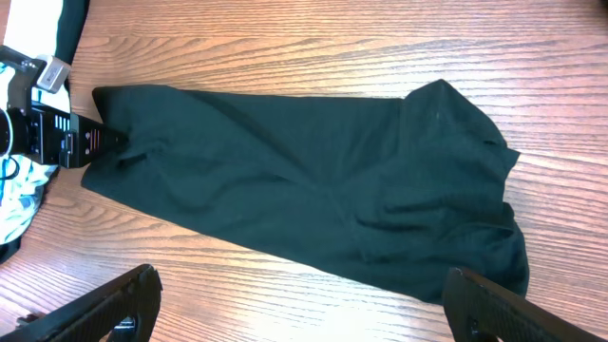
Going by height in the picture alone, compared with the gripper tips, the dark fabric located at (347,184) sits higher.
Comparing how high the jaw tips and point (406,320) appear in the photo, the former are higher.
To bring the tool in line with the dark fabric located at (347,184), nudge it right.
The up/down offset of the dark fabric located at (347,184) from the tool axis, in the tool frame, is 100 millimeters down.
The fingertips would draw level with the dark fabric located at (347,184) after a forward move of 260 millimeters.
